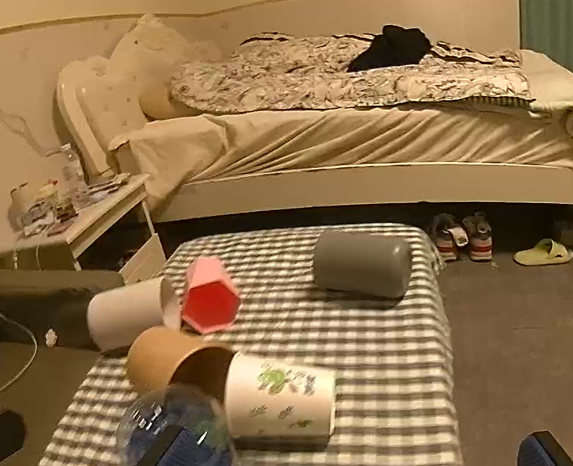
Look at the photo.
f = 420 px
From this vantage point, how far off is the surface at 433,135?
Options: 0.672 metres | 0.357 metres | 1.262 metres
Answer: 1.262 metres
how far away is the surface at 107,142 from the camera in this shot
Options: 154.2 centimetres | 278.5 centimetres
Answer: 154.2 centimetres
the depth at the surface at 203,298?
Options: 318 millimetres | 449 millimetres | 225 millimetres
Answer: 449 millimetres
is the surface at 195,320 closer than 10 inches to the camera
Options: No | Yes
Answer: No
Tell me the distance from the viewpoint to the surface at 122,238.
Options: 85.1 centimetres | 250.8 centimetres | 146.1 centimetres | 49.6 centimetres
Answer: 146.1 centimetres
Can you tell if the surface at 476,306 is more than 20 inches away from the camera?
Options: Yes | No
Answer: Yes
